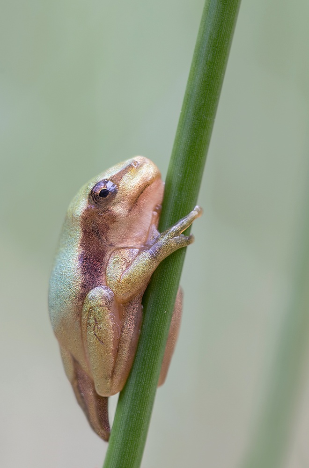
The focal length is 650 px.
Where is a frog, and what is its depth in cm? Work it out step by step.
Position in the image: (109, 280)
Opposite edges: (95, 432), (133, 158)
Size in pixels = √((133 − 95)² + (432 − 158)²) = 277 px
Real size ≈ 2.0 cm
Depth = focal length × real size ÷ size in pixels = 650 × 2.0 ÷ 277 = 4.7 cm
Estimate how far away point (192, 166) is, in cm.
3.9
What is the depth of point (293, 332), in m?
0.047
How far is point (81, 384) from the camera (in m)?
0.050
